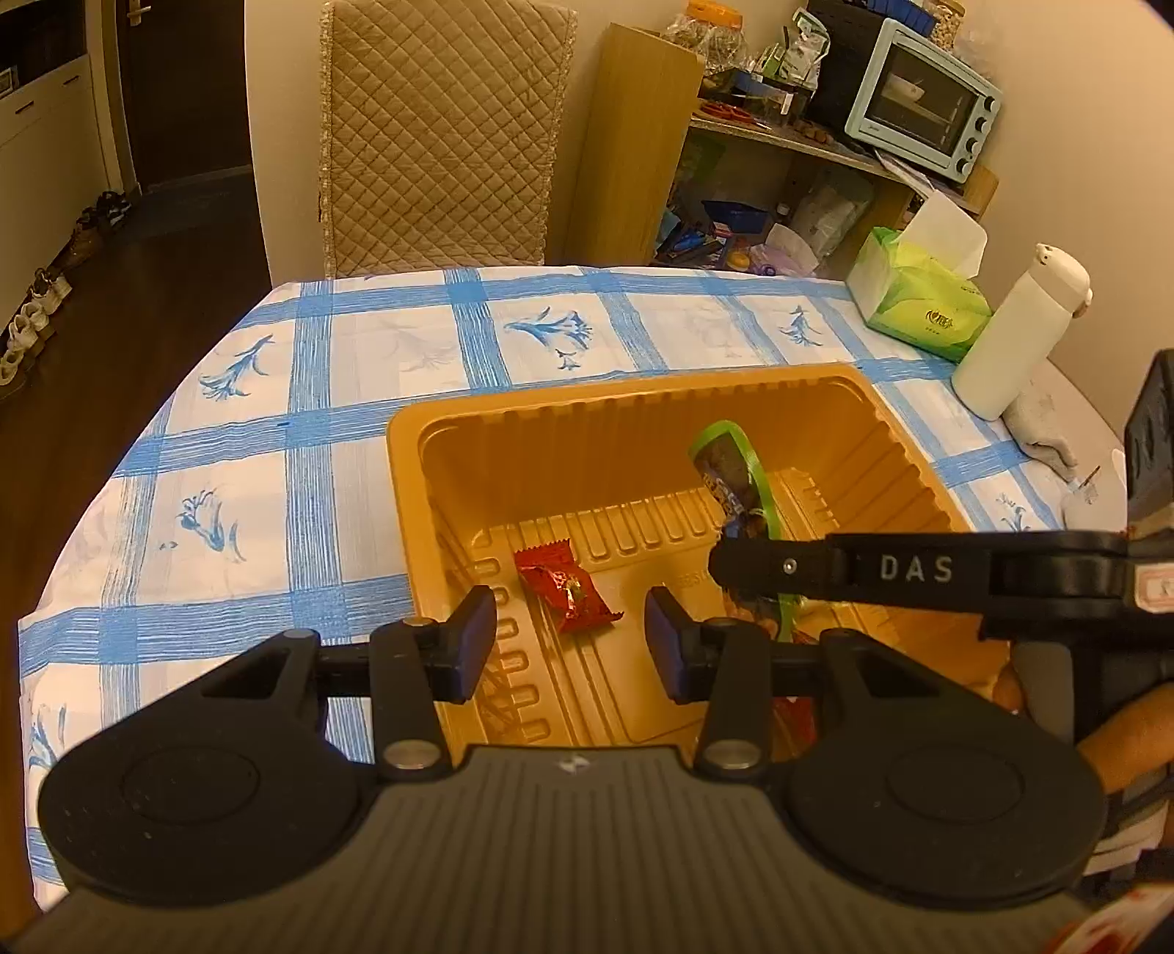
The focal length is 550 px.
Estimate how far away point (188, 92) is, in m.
1.628
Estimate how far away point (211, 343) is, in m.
1.377
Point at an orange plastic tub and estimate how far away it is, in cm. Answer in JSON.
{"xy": [412, 470], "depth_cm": 20.8}
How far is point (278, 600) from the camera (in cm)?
22.6
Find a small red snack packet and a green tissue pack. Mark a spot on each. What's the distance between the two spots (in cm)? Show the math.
Small red snack packet: at (566, 591), depth ~ 23.6 cm
Green tissue pack: at (925, 309), depth ~ 44.4 cm
Difference across the image ~ 40.8 cm
Depth difference = 44.4 - 23.6 = 20.8 cm
Straight-line distance = sqrt(difference across the image**2 + depth difference**2) = sqrt(40.8**2 + 20.8**2) = 45.8 cm
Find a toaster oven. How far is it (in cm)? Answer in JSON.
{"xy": [925, 103], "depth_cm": 83.2}
